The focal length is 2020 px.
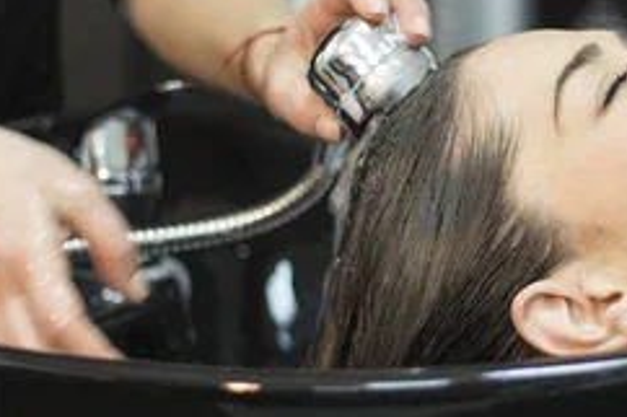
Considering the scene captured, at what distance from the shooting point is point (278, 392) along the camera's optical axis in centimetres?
79

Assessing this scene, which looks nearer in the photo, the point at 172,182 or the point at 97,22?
the point at 172,182

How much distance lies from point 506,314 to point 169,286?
1.23 ft

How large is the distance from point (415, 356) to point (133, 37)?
1.09 metres

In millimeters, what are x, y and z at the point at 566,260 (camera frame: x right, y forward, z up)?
(129, 1026, -26)

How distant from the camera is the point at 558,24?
2094 millimetres

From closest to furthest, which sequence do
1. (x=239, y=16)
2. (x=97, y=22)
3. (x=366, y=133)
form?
(x=366, y=133) < (x=239, y=16) < (x=97, y=22)

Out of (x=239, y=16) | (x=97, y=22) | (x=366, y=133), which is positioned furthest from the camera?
(x=97, y=22)

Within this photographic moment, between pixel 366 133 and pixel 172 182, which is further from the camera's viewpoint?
pixel 172 182

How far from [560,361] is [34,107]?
0.79m

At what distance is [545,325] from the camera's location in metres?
1.00

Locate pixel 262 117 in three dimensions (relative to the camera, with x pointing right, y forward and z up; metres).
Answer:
(-0.04, 1.45, 0.06)

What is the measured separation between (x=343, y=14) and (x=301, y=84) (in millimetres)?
73

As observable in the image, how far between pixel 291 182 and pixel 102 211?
456mm

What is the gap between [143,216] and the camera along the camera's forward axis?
4.59ft

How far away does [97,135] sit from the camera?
1.40m

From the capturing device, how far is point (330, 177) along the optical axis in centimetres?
138

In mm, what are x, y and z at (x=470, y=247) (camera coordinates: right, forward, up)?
(82, 1055, -20)

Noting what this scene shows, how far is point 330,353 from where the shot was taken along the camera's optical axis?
3.77 feet

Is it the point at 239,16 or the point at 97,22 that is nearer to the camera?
the point at 239,16

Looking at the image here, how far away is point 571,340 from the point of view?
100cm

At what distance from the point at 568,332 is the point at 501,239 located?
7 cm

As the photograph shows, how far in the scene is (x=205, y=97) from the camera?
1.48 m
